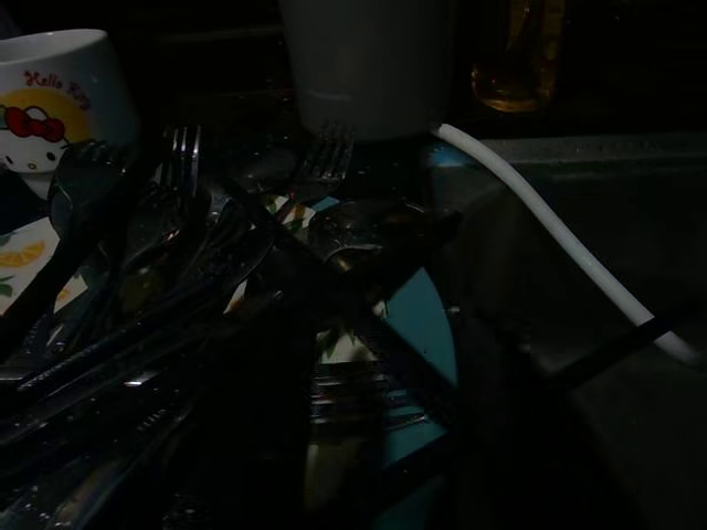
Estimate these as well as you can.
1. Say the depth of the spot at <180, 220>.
Approx. 5.9 inches
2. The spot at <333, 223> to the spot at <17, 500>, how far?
Approx. 4.7 inches
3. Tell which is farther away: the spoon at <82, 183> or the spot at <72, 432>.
The spoon at <82, 183>
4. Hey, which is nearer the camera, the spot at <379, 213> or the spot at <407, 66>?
The spot at <379, 213>
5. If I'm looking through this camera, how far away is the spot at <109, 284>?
Approx. 5.1 inches
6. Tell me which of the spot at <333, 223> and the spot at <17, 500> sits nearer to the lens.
The spot at <17, 500>
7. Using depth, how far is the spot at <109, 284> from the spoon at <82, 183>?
Approx. 2.0 inches
